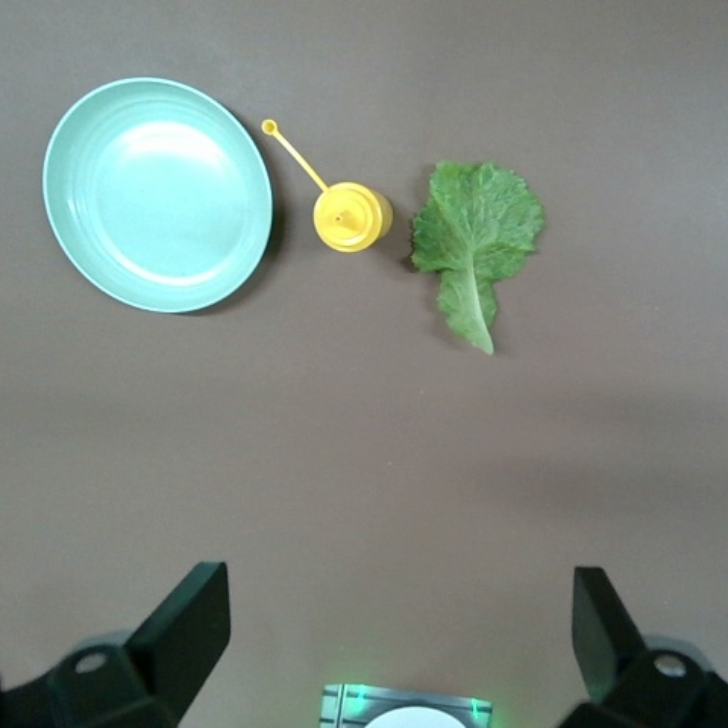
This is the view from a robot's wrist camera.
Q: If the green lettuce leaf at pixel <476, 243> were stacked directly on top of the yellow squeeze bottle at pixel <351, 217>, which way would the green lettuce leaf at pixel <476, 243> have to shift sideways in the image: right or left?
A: left
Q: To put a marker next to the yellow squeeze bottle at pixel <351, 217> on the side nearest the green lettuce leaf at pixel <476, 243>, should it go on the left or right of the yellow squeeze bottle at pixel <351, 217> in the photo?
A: right
